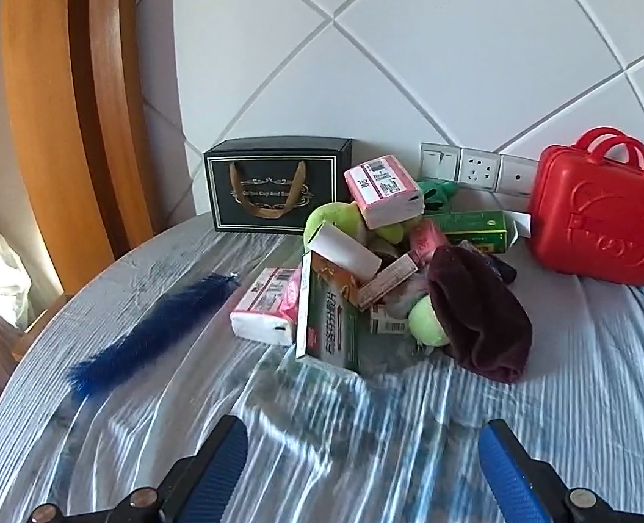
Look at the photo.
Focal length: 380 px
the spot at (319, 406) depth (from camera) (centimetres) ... 40.1
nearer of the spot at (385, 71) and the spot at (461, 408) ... spot at (461, 408)
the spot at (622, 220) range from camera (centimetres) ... 51.2
